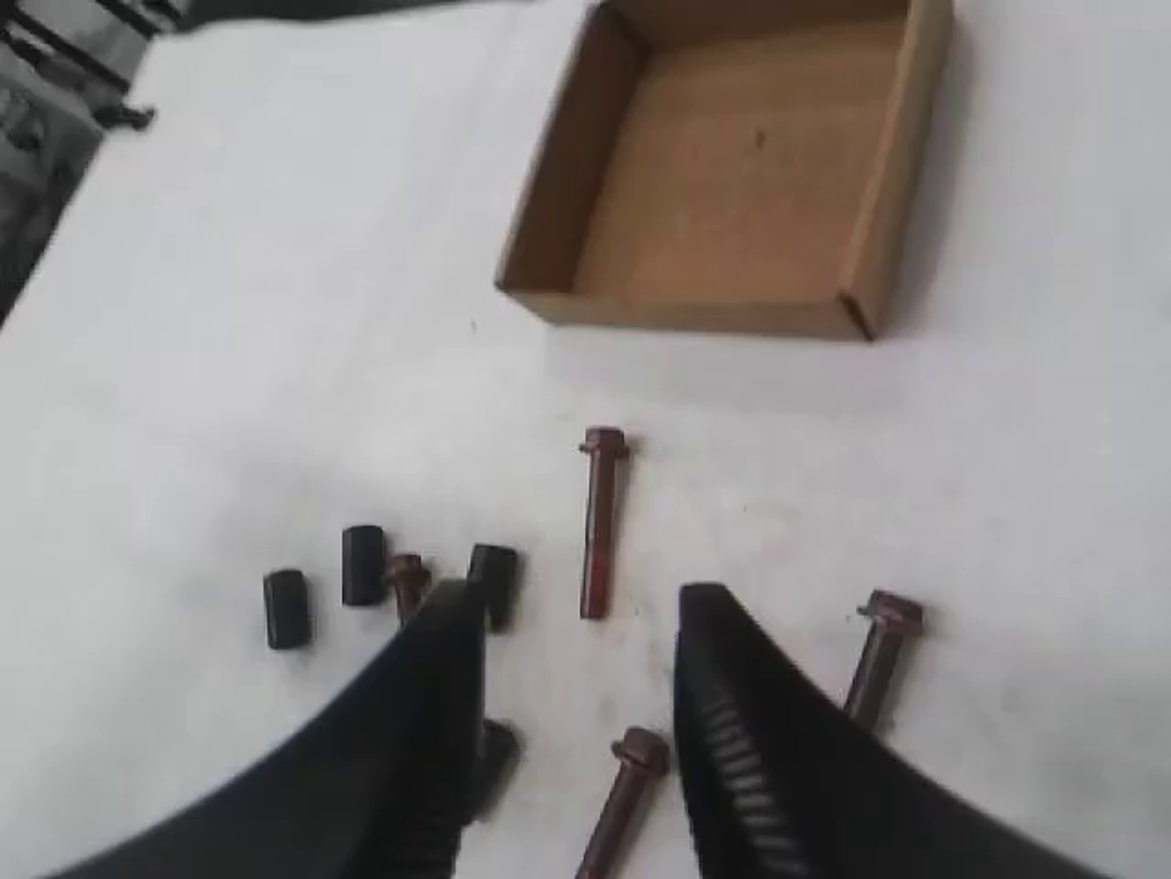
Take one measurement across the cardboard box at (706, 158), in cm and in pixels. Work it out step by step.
Physical size ≈ 15.7 cm
Edge pixels: (539, 150), (916, 170)
Size in the image = √((916 - 539)² + (170 - 150)²) = 378 px
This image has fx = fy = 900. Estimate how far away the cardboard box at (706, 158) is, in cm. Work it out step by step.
Depth = focal length · physical size / size in the image = 900 · 15.7 / 378 = 37.4 cm
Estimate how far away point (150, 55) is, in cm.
74.4
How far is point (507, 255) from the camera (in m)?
0.37
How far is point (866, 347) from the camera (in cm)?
32.0
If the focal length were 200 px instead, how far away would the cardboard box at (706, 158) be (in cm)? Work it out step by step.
Depth = focal length · physical size / size in the image = 200 · 15.7 / 378 = 8.3 cm
